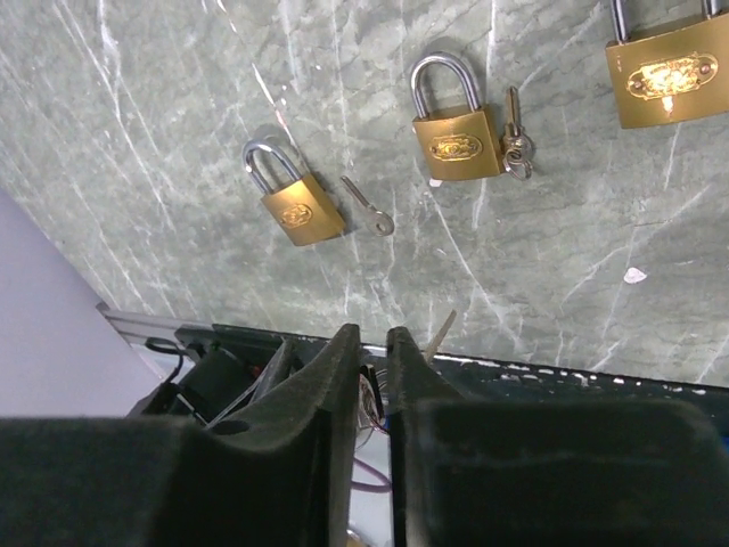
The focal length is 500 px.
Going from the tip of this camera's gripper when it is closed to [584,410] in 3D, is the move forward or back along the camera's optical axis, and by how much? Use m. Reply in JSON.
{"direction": "back", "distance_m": 0.116}

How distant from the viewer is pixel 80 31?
334mm

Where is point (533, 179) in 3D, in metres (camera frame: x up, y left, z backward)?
(0.043, -0.078, -0.223)

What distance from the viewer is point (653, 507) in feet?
0.095

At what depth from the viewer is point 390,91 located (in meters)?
0.235

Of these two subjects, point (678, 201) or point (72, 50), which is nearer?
point (678, 201)

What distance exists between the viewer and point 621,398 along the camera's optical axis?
0.926 feet

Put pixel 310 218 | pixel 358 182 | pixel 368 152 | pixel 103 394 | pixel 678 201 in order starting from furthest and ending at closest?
pixel 103 394, pixel 310 218, pixel 358 182, pixel 368 152, pixel 678 201

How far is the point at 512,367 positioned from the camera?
1.045ft

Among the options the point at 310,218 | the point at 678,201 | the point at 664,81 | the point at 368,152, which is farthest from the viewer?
the point at 310,218

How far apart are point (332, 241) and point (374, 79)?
126 millimetres

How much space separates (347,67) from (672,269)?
17.8 centimetres

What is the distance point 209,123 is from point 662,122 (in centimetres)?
26.2

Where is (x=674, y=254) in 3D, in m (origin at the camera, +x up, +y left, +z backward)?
(0.008, -0.137, -0.208)

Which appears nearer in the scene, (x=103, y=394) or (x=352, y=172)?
(x=352, y=172)

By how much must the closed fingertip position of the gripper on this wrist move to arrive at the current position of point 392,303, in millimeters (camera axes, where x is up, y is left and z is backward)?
(-3, -16, -196)

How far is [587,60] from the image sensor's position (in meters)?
0.179

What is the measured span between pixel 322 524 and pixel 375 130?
0.683 feet

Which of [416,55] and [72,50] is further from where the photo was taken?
[72,50]

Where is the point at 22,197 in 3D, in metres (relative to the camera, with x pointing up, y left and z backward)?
(0.089, 0.402, -0.603)

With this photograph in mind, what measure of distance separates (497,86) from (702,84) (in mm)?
76

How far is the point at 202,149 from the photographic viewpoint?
347 millimetres

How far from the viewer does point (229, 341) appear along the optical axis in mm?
524

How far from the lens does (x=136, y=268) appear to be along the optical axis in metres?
0.557

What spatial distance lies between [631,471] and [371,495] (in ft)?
2.184

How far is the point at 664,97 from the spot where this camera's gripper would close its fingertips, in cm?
12.7

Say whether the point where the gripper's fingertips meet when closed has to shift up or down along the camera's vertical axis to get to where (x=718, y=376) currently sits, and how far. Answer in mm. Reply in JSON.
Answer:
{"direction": "down", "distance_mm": 34}
